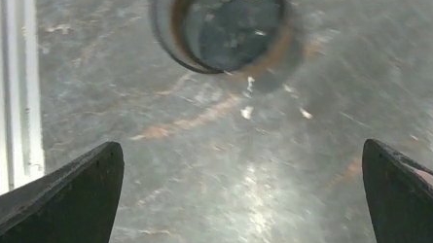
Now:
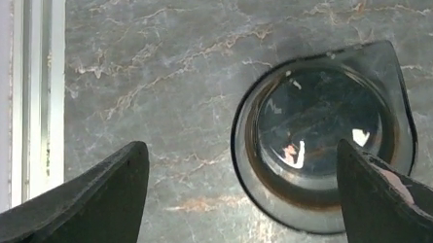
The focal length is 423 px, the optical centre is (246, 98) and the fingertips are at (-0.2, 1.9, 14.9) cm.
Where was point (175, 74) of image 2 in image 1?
[129, 22]
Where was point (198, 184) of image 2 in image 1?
[155, 113]
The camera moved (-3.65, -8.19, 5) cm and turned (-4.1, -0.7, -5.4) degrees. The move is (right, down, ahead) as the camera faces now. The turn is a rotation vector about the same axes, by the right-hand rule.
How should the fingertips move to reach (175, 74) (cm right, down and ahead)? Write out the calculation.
Match in image 1: (129, 22)
Lens distortion: small
With the camera's turn undone = (129, 22) rotated by (4.1, 0.7, 5.4) degrees = (142, -20)
Parallax in y = -20 - 74 = -94 px
Pixels from centre = -20 - 98 = -118 px
Depth = (focal length * move down - pixels from centre * move ahead) / parallax = (423 * (-8.19) - (-118) * 5) / (-94) = (-3464.37 - (-590)) / (-94) = -2874.37 / (-94) = 30.6 cm
Right of the camera = (x - centre x) * depth / focal length = (175 - 246) * 30.6 / 423 = -5.1 cm
Down from the camera = (y - centre y) * depth / focal length = (74 - 98) * 30.6 / 423 = -1.7 cm
Offset = (right, down, depth) - fingertips = (-5.1, -1.7, 30.6) - (-0.2, 1.9, 14.9) = (-4.9, -3.6, 15.7) cm
Would closing now pinch that exact spot? no
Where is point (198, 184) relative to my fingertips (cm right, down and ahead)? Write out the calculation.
Match in image 1: (155, 113)
Lens distortion: small
With the camera's turn undone = (155, 113) rotated by (4.1, 0.7, 5.4) degrees = (161, 74)
Parallax in y = 74 - 184 = -110 px
Pixels from centre = 74 - 98 = -24 px
Depth = (focal length * move down - pixels from centre * move ahead) / parallax = (423 * (-8.19) - (-24) * 5) / (-110) = (-3464.37 - (-120)) / (-110) = -3344.37 / (-110) = 30.4 cm
Right of the camera = (x - centre x) * depth / focal length = (198 - 246) * 30.4 / 423 = -3.4 cm
Down from the camera = (y - centre y) * depth / focal length = (184 - 98) * 30.4 / 423 = 6.2 cm
Offset = (right, down, depth) - fingertips = (-3.4, 6.2, 30.4) - (-0.2, 1.9, 14.9) = (-3.2, 4.3, 15.5) cm
Would closing now pinch that exact spot? no
